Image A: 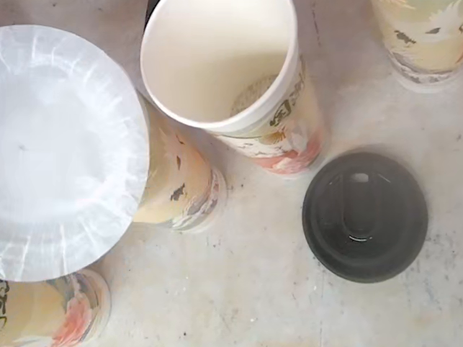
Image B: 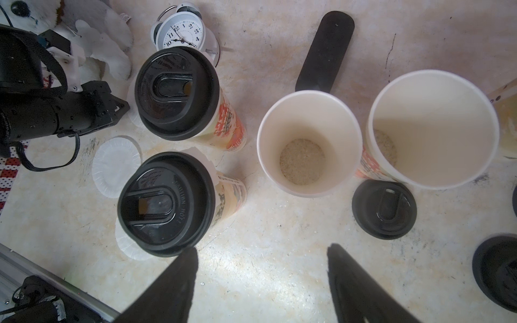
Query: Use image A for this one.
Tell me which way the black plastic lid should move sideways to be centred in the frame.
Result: Left.
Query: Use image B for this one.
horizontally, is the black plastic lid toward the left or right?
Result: Left.
